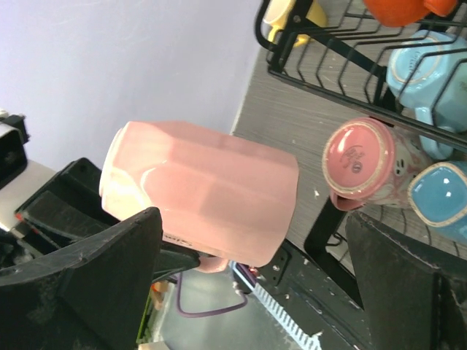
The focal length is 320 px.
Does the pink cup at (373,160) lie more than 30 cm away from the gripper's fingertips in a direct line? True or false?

false

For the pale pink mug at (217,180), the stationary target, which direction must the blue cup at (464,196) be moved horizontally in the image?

left

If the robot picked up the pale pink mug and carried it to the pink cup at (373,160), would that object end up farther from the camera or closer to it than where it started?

farther

